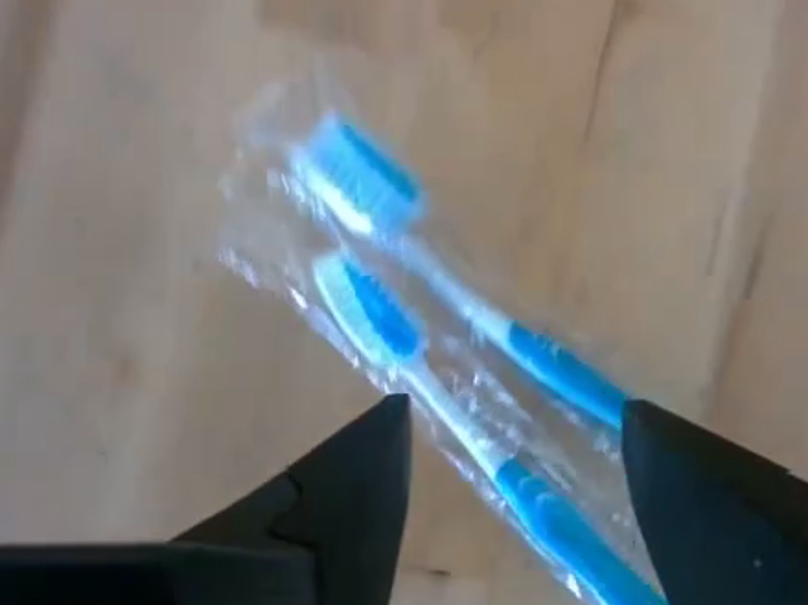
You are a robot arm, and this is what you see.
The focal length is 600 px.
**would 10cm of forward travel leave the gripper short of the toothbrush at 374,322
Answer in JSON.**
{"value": false}

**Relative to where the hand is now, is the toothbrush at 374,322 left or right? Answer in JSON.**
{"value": "left"}

